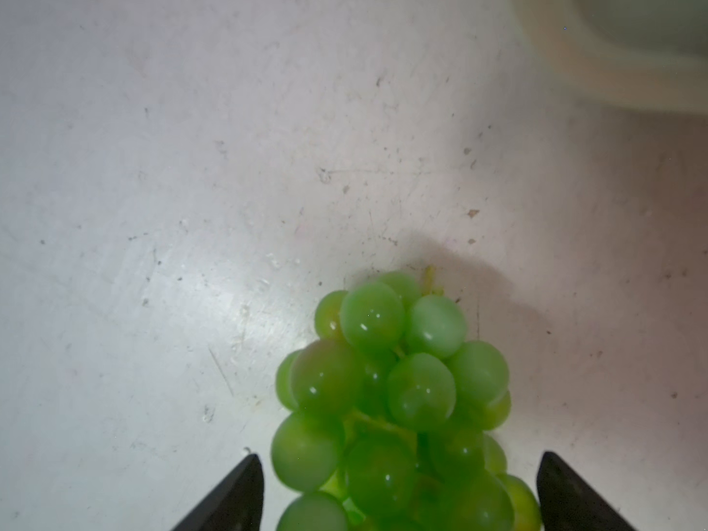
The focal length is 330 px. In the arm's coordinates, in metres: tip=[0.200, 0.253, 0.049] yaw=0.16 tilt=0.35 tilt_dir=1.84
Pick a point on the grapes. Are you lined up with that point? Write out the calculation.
Grapes: at (396, 406)
Going straight down, the gripper lands at: (398, 469)
Offset right in the image ~ -0.001 m
Offset up in the image ~ 0.021 m
Image right, in the arm's axes = (cos(yaw), sin(yaw)) = (cos(0.16), sin(0.16)) = (0.987, 0.159)
Image up, in the arm's axes = (-sin(yaw), cos(yaw)) = (-0.159, 0.987)
Move = offset right * image right + offset up * image up = -0.001 * (0.987, 0.159) + 0.021 * (-0.159, 0.987) = (-0.004, 0.021) m
New position = tip + move = (0.200, 0.253) + (-0.004, 0.021) = (0.196, 0.274) m
Distance to move = sqrt((-0.004)**2 + 0.021**2) = 0.021 m
Lined up (within 0.02 m)? 0.021 >= 0.02, so no
